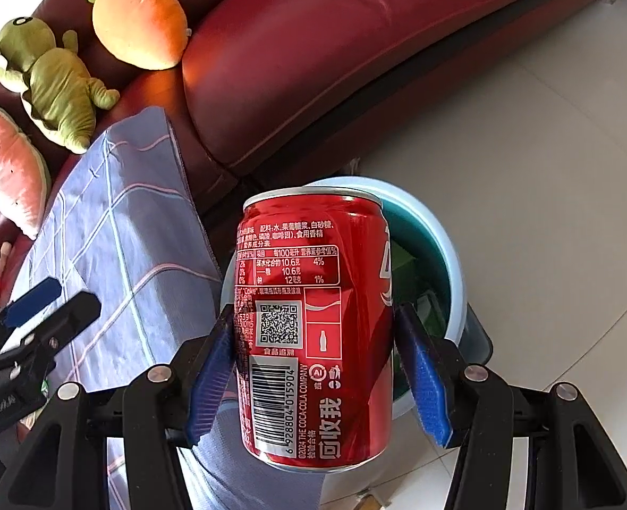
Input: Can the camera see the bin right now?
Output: yes
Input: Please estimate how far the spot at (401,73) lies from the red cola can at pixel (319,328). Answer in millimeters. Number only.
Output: 583
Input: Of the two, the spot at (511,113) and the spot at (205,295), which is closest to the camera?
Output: spot at (205,295)
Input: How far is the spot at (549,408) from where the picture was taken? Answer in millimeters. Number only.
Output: 59
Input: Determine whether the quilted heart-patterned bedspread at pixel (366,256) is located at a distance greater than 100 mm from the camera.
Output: no quilted heart-patterned bedspread in this image
